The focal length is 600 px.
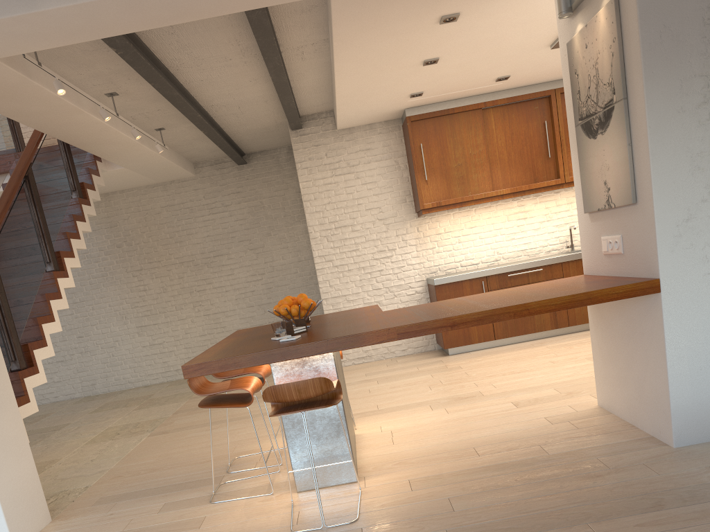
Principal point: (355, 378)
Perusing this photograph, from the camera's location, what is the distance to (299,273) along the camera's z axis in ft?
29.5

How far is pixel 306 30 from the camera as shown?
459 cm

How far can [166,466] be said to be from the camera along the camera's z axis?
4.69 metres

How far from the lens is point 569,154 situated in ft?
22.4

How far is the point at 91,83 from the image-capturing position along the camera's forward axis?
16.0 feet

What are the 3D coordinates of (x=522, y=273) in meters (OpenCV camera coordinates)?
(1.91, -1.20, 6.90)

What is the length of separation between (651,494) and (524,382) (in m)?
2.52

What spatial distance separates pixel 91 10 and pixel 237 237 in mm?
5825

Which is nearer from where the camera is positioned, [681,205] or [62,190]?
[681,205]

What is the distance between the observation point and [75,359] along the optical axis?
9157 mm

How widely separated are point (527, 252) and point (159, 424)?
15.7 ft

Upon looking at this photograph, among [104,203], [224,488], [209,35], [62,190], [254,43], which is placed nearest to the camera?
[224,488]

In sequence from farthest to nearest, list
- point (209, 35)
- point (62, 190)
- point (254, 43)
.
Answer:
point (62, 190) → point (254, 43) → point (209, 35)

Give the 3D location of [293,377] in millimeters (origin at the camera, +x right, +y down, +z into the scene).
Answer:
(-354, -4, 3486)

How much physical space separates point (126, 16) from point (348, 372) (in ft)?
15.1

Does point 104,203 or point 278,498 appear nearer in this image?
point 278,498

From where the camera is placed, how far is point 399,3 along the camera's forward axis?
3842 millimetres

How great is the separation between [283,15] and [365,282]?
3560 millimetres

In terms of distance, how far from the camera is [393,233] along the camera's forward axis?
7378 mm

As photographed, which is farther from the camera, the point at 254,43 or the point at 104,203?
the point at 104,203

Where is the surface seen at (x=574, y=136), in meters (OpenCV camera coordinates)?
(1.38, -1.53, 3.81)

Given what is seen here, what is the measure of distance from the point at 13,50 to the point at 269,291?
574cm

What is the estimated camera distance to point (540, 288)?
12.1ft
